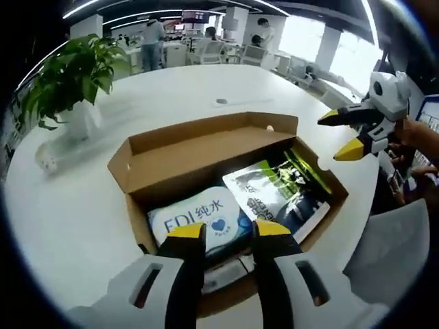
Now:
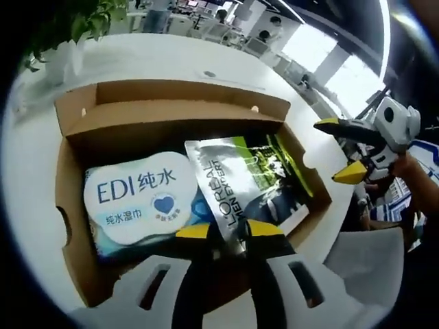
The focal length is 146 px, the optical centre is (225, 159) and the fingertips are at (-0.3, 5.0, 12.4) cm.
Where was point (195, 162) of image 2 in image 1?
[233, 190]
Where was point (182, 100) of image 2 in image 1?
[206, 135]
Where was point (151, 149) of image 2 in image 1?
[198, 188]
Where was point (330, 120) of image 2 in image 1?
[330, 113]
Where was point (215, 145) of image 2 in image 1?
[245, 174]
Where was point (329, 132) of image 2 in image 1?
[333, 124]
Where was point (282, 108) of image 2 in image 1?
[292, 124]
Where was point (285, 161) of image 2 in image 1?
[303, 169]
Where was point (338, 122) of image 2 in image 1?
[338, 112]
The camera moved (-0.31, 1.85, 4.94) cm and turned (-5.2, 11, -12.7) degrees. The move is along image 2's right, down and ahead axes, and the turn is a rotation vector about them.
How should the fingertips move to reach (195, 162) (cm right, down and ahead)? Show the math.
Same point in image 1: (233, 190)
Lens distortion: small
Corrected for the turn = (233, 190) rotated by (5.2, -11, 12.7) degrees = (200, 175)
Shift in y = 175 - 162 = 13 px
Pixels from centre = 175 - 159 = 16 px
Depth = (focal length × move down - pixels from centre × move ahead) / shift = (146 × 1.85 - 16 × 4.94) / 13 = (270.1 - 79.04) / 13 = 191.06 / 13 = 14.7 cm
Right of the camera = (x - centre x) × depth / focal length = (195 - 225) × 14.7 / 146 = -3.0 cm
Down from the camera = (y - centre y) × depth / focal length = (162 - 159) × 14.7 / 146 = 0.3 cm
From the fingertips = (right, down, depth) - fingertips = (-3.0, 0.3, 14.7) - (-0.3, 5.0, 12.4) = (-2.7, -4.7, 2.3) cm
Would closing now pinch that exact spot? no
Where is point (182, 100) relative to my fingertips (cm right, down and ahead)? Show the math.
Same point in image 1: (206, 135)
Lens distortion: too large to triangulate
Estimated depth ≈ 25.9 cm
Right of the camera ≈ -8.4 cm
Down from the camera ≈ -11.4 cm
From the fingertips = (right, down, depth) - fingertips = (-8.4, -11.4, 25.9) - (-0.3, 5.0, 12.4) = (-8.1, -16.4, 13.5) cm
Would closing now pinch that exact spot? no
